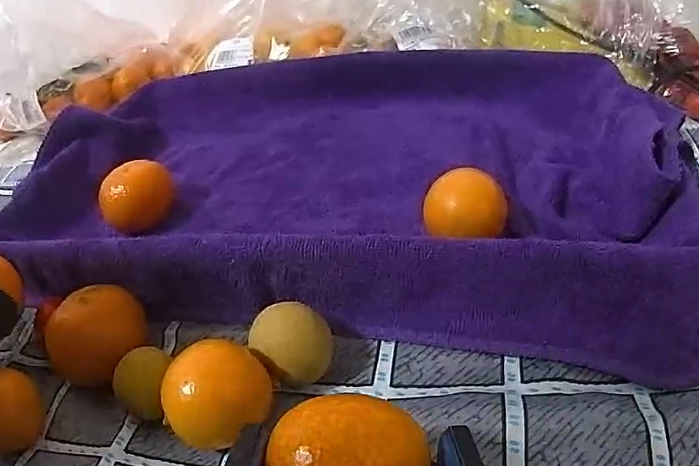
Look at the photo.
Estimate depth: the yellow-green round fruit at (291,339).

about 6.4 in

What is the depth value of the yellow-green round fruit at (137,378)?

about 6.4 in

